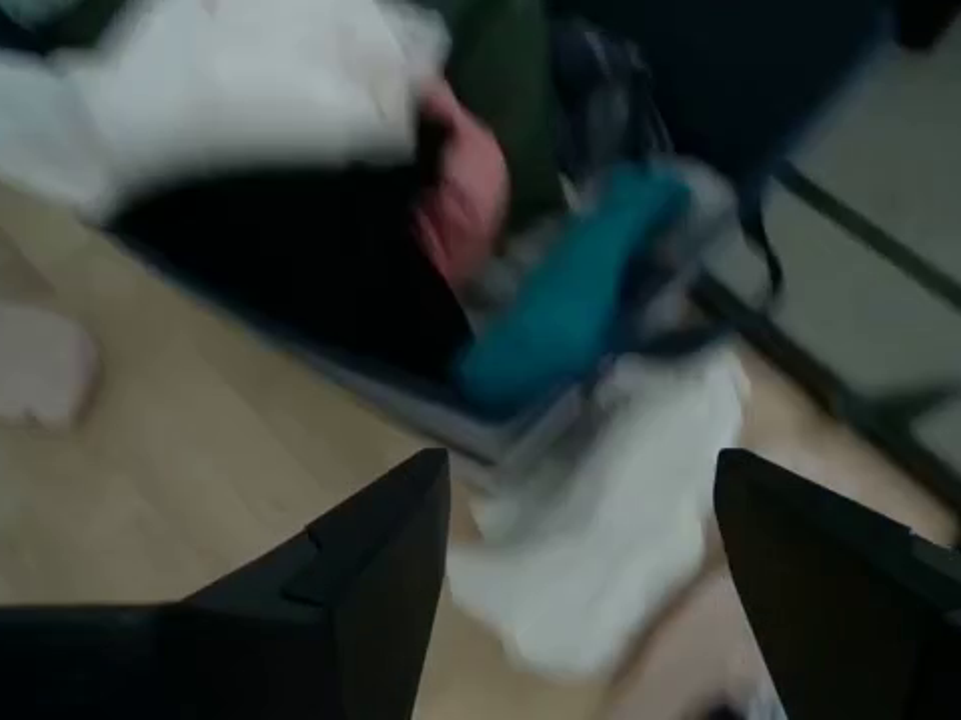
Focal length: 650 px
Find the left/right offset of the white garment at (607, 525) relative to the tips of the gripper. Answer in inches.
For the white garment at (607, 525): 1.5 inches right.

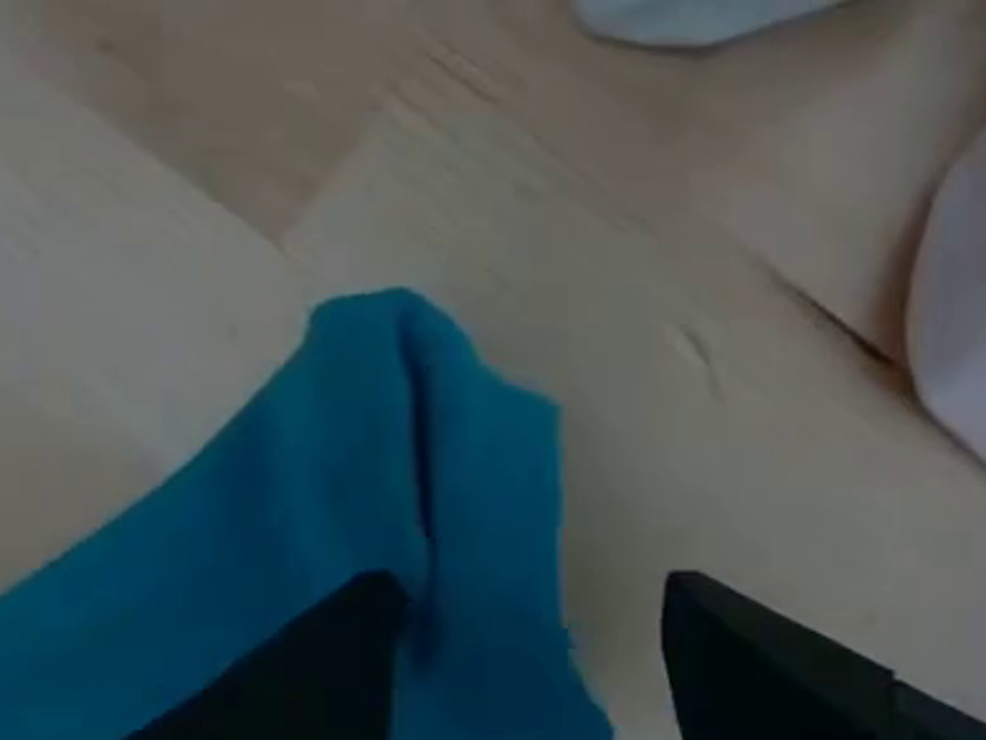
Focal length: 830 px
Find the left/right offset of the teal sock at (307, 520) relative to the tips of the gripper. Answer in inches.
For the teal sock at (307, 520): 1.3 inches left.

